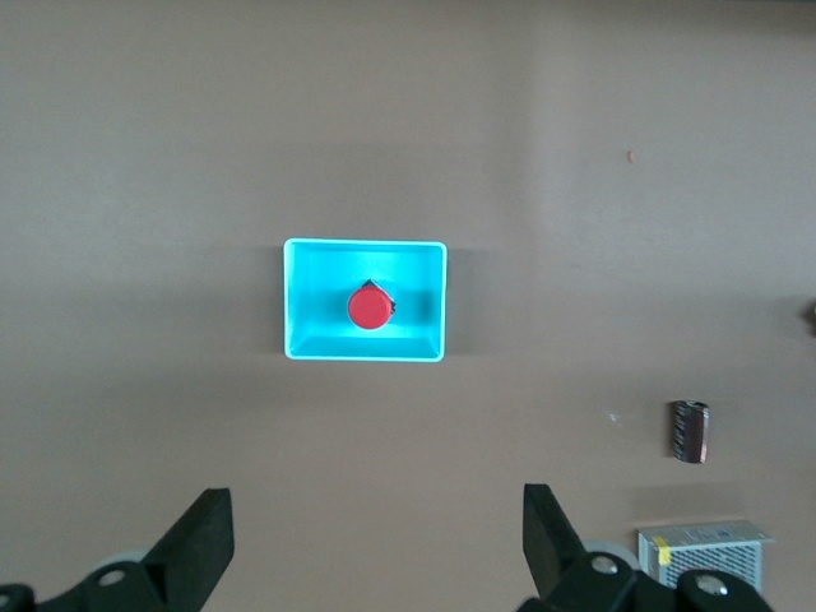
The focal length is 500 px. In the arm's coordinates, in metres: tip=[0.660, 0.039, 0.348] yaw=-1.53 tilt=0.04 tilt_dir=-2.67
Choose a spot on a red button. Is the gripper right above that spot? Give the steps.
Red button: at (370, 302)
Spot straight below the gripper: (397, 329)
Gap right in the image ≈ -0.022 m
Gap up in the image ≈ 0.037 m
Image right, in the arm's axes = (cos(yaw), sin(yaw)) = (cos(-1.53), sin(-1.53)) = (0.041, -0.999)
Image up, in the arm's axes = (-sin(yaw), cos(yaw)) = (0.999, 0.041)
Move = gap right × image right + gap up × image up = -0.022 × (0.041, -0.999) + 0.037 × (0.999, 0.041) = (0.036, 0.023) m
New position = tip + move = (0.660, 0.039) + (0.036, 0.023) = (0.696, 0.062) m
Length of the move = √(0.036² + 0.023²) = 0.043 m
Lined up (within 0.02 m)? 0.043 ≥ 0.02, so no
